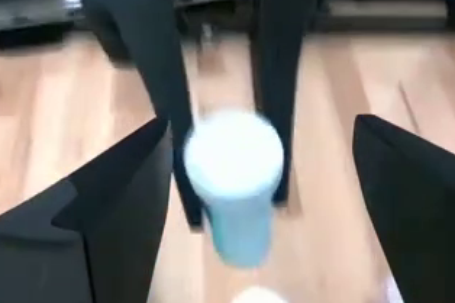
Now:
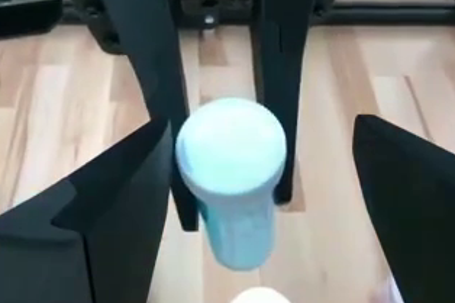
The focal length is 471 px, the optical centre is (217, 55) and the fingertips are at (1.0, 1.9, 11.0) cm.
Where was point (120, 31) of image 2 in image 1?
[131, 49]
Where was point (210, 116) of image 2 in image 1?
[214, 126]
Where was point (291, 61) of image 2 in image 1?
[288, 74]
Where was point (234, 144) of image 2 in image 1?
[235, 150]
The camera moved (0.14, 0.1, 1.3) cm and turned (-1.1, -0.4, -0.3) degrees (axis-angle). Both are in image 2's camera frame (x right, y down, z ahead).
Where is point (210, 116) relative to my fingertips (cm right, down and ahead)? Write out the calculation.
In image 1: (214, 126)
Lens distortion: small
With the camera's turn undone = (214, 126) rotated by (1.1, 0.4, 0.3) degrees = (217, 117)
Shift in x = 217 - 210 = 7 px, too small to triangulate
Depth by eye ~ 11.4 cm
Right of the camera = (x - centre x) * depth / focal length = (210 - 217) * 11.4 / 471 = -0.2 cm
Down from the camera = (y - centre y) * depth / focal length = (116 - 55) * 11.4 / 471 = 1.5 cm
Offset = (right, down, depth) - fingertips = (-0.2, 1.5, 11.4) - (1.0, 1.9, 11.0) = (-1.2, -0.4, 0.4) cm
If I closed now, would that point be between the fingertips? maybe
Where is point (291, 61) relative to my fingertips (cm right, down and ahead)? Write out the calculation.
In image 1: (288, 74)
Lens distortion: small
With the camera's turn undone = (288, 74) rotated by (1.1, 0.4, 0.3) degrees = (291, 65)
Shift in y = 65 - 61 = 4 px, too small to triangulate
Depth by eye ~ 13.6 cm
Right of the camera = (x - centre x) * depth / focal length = (291 - 217) * 13.6 / 471 = 2.1 cm
Down from the camera = (y - centre y) * depth / focal length = (61 - 55) * 13.6 / 471 = 0.2 cm
Offset = (right, down, depth) - fingertips = (2.1, 0.2, 13.6) - (1.0, 1.9, 11.0) = (1.1, -1.7, 2.6) cm
If I closed now, would that point be between the fingertips? no
